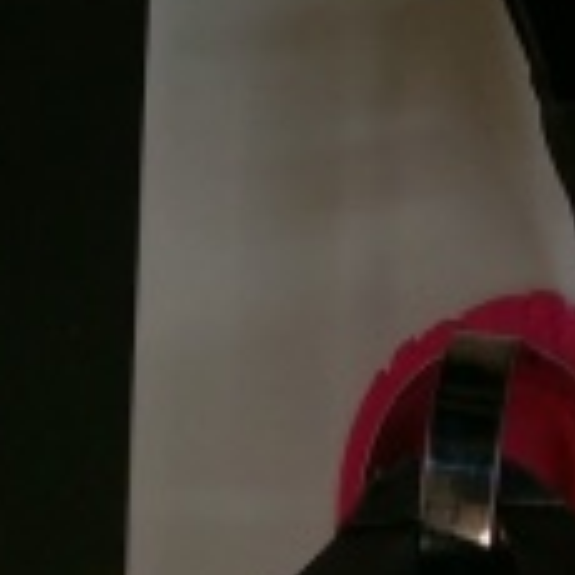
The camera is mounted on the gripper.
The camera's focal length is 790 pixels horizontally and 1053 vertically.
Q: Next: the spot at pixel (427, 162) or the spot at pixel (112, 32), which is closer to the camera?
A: The spot at pixel (427, 162).
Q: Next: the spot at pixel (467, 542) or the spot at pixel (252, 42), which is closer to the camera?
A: The spot at pixel (467, 542).
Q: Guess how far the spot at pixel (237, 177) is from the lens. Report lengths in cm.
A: 23.9 cm.
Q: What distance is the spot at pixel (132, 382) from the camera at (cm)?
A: 23.8 cm.
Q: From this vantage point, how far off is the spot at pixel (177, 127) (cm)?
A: 24.9 cm.
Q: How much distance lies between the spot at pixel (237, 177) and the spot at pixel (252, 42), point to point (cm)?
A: 3.2 cm.
